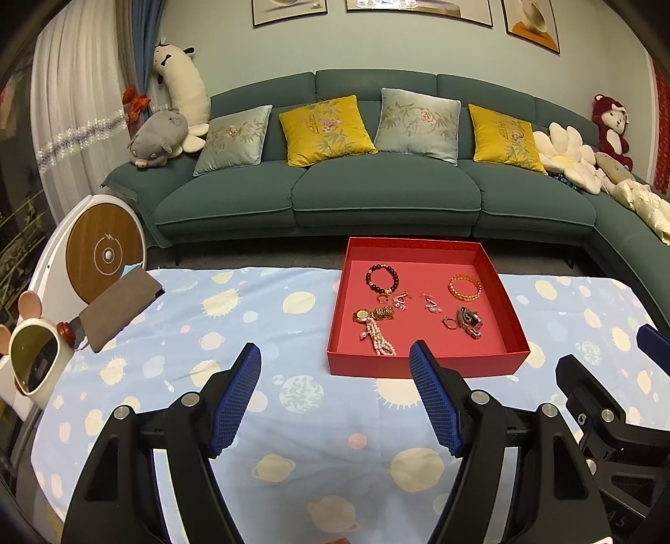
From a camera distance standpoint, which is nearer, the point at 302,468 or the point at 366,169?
the point at 302,468

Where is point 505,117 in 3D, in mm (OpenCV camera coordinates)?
(916, -891, 974)

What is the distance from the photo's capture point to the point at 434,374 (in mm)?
89

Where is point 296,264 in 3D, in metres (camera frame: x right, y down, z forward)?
(-0.180, -0.074, 1.157)

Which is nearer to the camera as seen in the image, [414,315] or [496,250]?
[414,315]

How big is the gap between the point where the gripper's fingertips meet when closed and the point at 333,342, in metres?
0.172

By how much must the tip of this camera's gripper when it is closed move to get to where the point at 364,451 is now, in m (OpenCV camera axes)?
(0.029, 0.137, 0.091)

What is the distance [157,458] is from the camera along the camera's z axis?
7.75 inches

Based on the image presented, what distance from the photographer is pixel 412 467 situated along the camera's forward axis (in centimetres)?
20.0

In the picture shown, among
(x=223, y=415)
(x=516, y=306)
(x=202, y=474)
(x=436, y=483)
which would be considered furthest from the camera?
(x=516, y=306)

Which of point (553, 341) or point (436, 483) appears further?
point (553, 341)

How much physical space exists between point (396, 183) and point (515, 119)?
0.959 meters

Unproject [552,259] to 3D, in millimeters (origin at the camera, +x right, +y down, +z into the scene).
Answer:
(1160, -118, 1033)

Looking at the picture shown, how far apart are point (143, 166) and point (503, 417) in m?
1.417

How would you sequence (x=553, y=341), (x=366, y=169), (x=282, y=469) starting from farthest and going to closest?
(x=366, y=169)
(x=553, y=341)
(x=282, y=469)

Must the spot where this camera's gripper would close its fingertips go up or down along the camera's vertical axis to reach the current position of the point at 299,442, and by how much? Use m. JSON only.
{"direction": "down", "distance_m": 0.134}

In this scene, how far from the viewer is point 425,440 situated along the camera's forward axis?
0.726 ft

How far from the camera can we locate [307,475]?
203mm

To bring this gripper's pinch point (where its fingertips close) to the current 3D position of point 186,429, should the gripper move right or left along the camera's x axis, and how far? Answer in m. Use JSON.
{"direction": "left", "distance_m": 0.044}

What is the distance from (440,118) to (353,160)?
1.659ft

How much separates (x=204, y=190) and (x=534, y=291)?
1195mm

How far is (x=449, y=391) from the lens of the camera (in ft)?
0.256

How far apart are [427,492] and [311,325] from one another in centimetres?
26.2

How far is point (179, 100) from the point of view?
1.178 meters

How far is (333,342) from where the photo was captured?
0.298 m

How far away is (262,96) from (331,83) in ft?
1.371

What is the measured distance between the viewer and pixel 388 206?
0.856m
